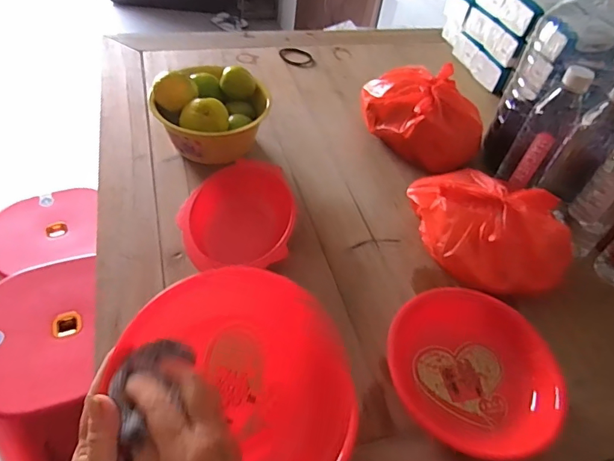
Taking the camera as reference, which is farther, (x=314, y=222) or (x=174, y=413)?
(x=314, y=222)

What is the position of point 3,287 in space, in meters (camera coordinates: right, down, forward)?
(-0.517, 0.098, 0.757)

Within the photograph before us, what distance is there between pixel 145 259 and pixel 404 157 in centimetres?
44.4

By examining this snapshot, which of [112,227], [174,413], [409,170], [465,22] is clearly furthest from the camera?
[465,22]

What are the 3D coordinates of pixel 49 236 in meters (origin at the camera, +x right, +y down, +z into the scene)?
(-0.614, 0.013, 1.056)

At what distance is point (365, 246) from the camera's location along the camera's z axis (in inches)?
25.33

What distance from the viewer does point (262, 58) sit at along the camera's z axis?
3.138 feet

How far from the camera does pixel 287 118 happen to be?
0.827 meters

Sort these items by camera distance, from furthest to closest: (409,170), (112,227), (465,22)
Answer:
1. (465,22)
2. (409,170)
3. (112,227)

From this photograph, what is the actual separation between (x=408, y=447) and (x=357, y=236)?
28.5 cm

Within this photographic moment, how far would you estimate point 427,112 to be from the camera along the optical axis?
709mm

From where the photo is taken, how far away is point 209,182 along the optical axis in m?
0.640

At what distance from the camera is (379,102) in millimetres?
759

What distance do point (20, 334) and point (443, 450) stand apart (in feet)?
2.181

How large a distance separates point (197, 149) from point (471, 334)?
459mm

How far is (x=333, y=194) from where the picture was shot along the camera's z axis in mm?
703

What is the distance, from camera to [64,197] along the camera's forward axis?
115.0 cm

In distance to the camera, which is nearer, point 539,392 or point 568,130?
point 539,392

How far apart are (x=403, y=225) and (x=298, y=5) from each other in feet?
7.281

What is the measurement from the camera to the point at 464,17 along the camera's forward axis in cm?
101.6

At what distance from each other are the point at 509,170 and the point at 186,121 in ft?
1.627

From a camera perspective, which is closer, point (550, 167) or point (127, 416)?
point (127, 416)

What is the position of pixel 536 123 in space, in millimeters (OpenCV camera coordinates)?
(322, -150, 634)
